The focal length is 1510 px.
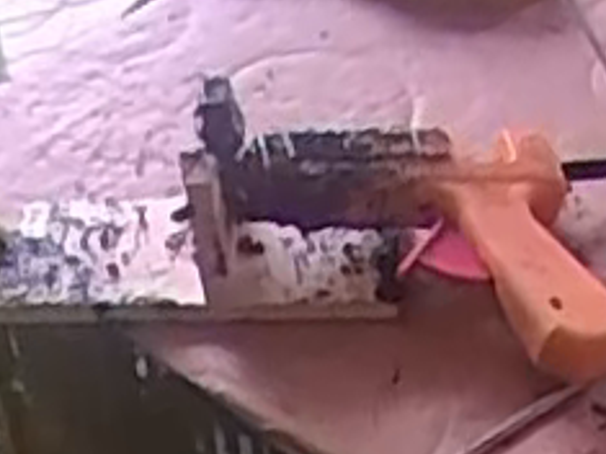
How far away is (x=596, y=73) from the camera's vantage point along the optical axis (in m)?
0.882

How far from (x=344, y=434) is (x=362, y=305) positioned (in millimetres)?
81

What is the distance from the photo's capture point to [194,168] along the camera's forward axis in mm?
682

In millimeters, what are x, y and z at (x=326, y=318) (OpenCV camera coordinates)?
(11, 44, 719)

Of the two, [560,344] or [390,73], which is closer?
[560,344]

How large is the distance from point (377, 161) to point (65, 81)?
236 mm

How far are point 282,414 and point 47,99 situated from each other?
0.926ft

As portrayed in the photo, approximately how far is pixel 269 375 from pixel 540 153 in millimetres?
185

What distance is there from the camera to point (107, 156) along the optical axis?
844mm

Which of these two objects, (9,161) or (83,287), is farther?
(9,161)

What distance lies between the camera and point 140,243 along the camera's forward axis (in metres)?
0.765

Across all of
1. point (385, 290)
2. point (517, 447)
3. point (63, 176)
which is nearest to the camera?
point (517, 447)

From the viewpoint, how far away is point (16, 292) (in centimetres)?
74.3

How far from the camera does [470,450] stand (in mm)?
658

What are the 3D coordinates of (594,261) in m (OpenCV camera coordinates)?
(0.147, 0.018, 0.753)

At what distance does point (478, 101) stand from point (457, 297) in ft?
0.537

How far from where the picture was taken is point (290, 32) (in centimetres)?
91.5

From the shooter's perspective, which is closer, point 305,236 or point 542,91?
point 305,236

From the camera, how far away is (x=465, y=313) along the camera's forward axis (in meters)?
0.727

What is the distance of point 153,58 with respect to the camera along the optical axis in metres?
0.914

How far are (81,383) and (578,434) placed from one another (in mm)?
339

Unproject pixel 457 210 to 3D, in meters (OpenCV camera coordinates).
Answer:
(0.073, -0.008, 0.712)

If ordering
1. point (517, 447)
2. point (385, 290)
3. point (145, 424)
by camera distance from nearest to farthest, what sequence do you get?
point (517, 447) < point (385, 290) < point (145, 424)
